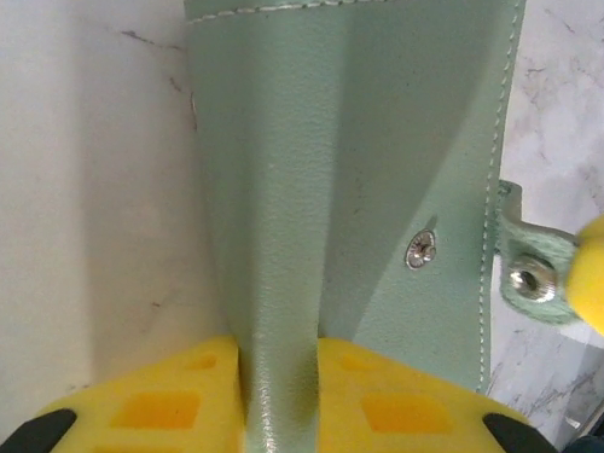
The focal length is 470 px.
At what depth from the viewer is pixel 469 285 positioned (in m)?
0.11

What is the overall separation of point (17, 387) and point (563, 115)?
0.629ft

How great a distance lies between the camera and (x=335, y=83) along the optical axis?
0.07m

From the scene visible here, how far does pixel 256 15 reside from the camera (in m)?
0.06

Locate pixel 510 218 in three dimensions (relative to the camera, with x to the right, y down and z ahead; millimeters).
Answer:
(43, -2, 101)

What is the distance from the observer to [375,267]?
9.1cm

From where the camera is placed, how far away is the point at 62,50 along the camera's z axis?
65 mm

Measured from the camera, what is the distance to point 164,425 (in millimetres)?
71

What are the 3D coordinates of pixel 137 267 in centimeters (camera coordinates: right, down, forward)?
(-2.8, 0.7, 7.9)

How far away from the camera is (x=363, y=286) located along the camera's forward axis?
0.09 meters

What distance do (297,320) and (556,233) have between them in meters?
0.05

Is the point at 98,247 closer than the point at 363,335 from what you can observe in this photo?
Yes

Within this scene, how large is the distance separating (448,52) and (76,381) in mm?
86

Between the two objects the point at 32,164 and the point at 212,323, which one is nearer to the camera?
the point at 32,164

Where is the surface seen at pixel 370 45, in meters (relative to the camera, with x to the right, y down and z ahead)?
(0.011, -0.028, 0.073)

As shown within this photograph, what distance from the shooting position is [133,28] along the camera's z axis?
71 mm

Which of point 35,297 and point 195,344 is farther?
point 195,344

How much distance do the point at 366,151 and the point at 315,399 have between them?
45mm

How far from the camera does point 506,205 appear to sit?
106 mm

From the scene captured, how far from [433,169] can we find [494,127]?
20 mm

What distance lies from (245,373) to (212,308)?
0.59 inches
